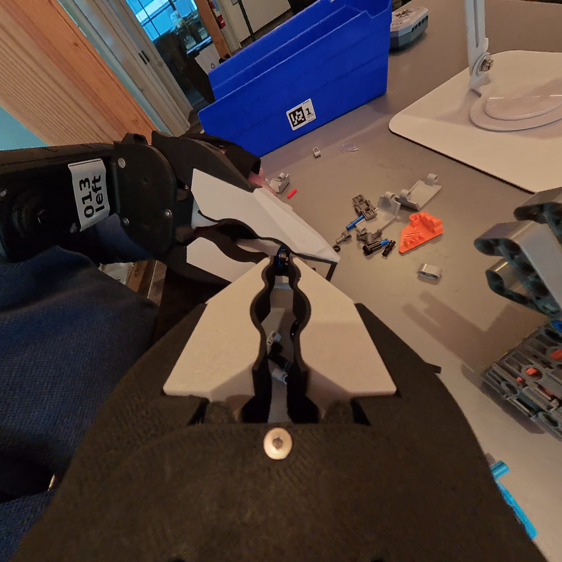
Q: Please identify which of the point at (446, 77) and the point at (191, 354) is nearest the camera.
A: The point at (191, 354) is nearer the lens.
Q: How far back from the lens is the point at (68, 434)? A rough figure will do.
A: Estimated at 17 centimeters.
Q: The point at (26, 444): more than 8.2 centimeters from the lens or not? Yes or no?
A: yes
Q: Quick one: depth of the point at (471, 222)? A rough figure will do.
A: 20 centimeters, roughly.
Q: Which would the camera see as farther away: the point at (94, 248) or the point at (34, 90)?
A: That's the point at (34, 90).
